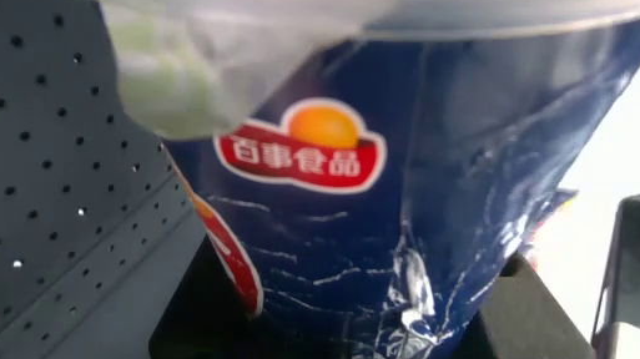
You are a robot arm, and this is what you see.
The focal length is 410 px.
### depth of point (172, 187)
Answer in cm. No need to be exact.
36cm

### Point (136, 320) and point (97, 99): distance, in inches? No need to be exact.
7in

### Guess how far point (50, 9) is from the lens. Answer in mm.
214mm

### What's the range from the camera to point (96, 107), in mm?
263mm

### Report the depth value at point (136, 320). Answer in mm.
328mm

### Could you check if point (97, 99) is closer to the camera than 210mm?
No

